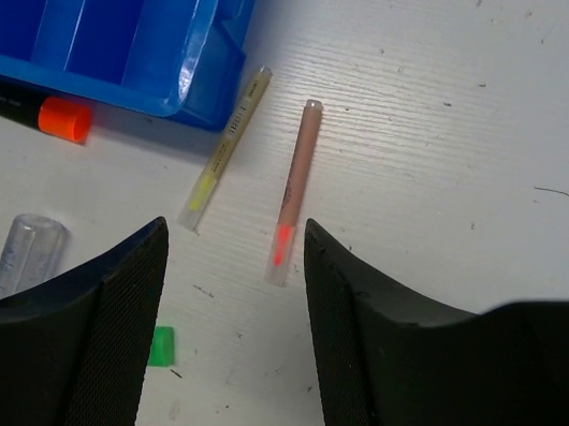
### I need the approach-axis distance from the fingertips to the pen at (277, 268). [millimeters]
44 mm in the pointing direction.

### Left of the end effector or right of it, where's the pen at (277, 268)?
Easy: right.

